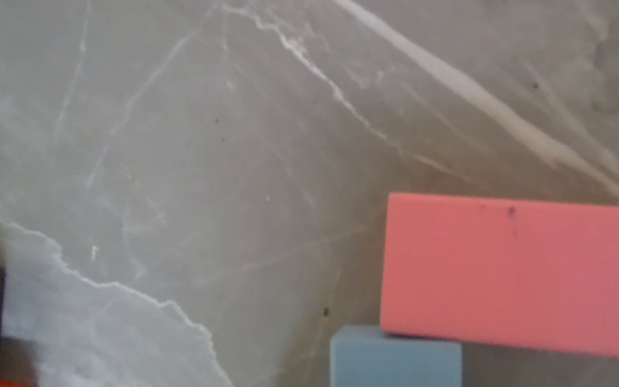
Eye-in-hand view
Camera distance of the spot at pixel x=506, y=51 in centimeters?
Estimated at 9.7 cm.
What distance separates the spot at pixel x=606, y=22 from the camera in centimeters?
Estimated at 9.1 cm.
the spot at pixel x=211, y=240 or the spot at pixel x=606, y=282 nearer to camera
The spot at pixel x=606, y=282, by the look of it.
